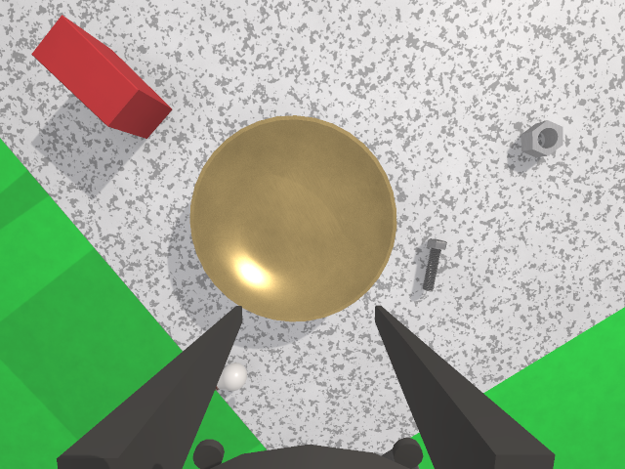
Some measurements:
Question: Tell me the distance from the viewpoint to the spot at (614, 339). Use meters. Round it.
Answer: I'd estimate 1.06 m.

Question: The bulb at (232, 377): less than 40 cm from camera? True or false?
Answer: true

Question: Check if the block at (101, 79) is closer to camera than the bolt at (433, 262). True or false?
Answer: true

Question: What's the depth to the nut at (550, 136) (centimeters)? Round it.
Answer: 25 cm, roughly.

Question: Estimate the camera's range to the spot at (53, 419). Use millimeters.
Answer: The camera is 1126 mm from the spot at (53, 419).

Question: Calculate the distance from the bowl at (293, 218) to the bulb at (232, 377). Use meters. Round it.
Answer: About 0.16 m.

